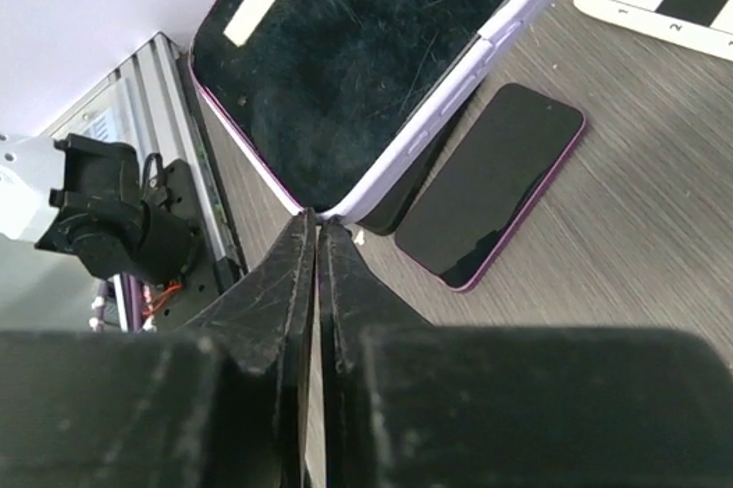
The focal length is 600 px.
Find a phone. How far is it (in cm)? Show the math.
Pixel: (465, 217)
Endpoints: (426, 269), (552, 99)
Size in the image = sqrt((552 - 426)**2 + (269 - 99)**2) = 212 px
Actual size ~ 14.5 cm
Depth = focal length * actual size / size in the image = 600 * 14.5 / 212 = 41.0 cm
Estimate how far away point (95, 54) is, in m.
0.724
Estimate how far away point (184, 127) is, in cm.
63.2
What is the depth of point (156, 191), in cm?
59.4
